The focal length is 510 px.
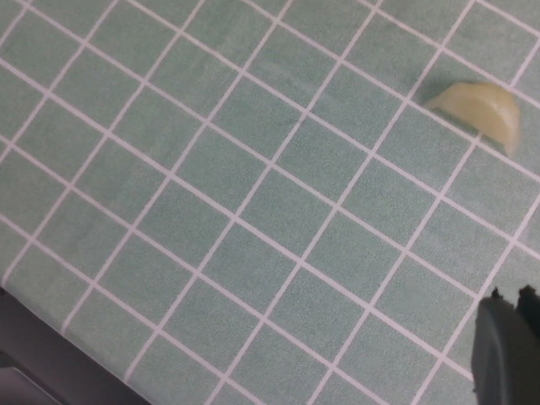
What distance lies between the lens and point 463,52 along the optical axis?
12.34 inches

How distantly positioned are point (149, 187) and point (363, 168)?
0.134m

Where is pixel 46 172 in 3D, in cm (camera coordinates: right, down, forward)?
(-14.1, -1.9, 33.7)

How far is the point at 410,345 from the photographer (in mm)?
288

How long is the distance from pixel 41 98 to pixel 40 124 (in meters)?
0.017

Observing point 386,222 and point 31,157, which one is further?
point 31,157

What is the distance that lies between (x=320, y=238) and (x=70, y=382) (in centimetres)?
38.4

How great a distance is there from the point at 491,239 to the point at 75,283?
0.252 metres

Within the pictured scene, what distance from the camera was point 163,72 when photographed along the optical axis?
1.110 ft

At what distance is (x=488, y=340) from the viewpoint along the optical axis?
0.091m

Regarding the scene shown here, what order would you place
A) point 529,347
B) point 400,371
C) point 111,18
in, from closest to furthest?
point 529,347 → point 400,371 → point 111,18

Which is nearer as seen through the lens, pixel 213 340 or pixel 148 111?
pixel 213 340

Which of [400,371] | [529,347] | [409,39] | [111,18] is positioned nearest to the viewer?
[529,347]

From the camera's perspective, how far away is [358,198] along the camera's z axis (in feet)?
1.007

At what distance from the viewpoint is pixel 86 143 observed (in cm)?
33.7

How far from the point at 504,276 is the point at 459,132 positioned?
90 millimetres

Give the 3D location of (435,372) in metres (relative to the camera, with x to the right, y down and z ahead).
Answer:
(0.094, 0.097, 0.284)

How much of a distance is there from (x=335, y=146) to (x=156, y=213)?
0.118m

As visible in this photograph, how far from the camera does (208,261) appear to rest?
313mm

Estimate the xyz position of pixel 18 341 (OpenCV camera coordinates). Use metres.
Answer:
(-0.269, 0.149, 0.571)

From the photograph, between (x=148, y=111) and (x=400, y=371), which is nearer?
(x=400, y=371)

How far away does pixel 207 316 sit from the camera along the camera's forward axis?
0.308 meters

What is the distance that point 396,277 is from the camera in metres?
0.296
